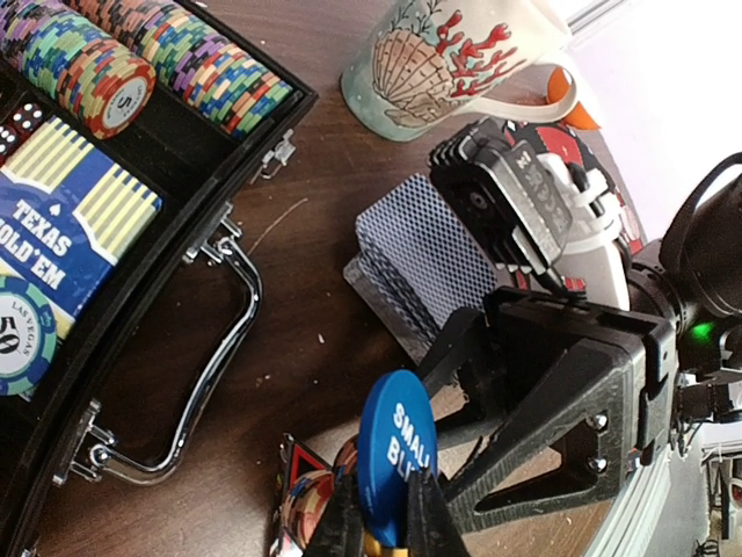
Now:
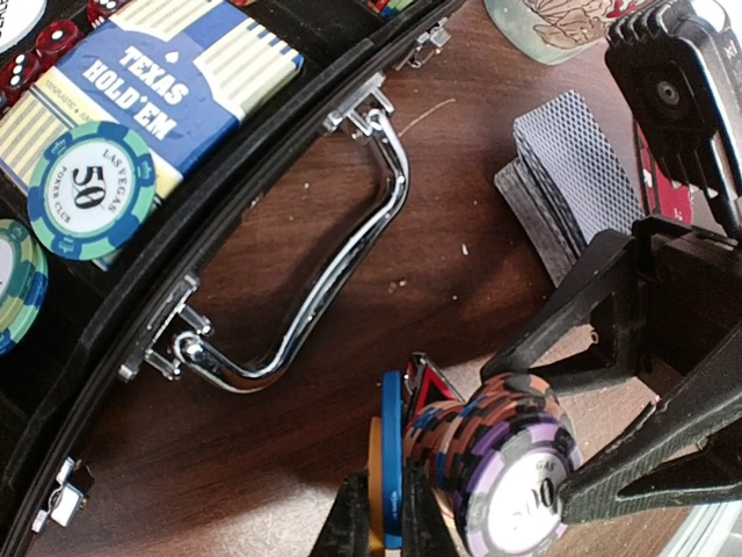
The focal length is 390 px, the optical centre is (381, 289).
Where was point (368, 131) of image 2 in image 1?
[220, 259]
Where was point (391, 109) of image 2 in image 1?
[239, 234]
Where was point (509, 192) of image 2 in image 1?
[356, 282]
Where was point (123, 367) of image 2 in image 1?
[55, 476]
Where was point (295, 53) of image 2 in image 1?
[154, 197]
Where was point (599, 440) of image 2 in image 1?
hidden
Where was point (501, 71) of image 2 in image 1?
[354, 159]
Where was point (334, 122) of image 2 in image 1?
[191, 256]
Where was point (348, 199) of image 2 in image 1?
[214, 311]
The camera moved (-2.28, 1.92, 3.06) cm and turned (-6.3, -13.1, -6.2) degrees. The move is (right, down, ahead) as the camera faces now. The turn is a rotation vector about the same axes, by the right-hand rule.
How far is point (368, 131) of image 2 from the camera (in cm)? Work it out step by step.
Match in image 1: (220, 259)
Lens distortion: too large to triangulate
Depth by eye ~ 12.3 cm
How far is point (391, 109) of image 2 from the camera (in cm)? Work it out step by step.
Match in image 1: (239, 234)
Lens distortion: too large to triangulate
Depth by eye ~ 12.8 cm
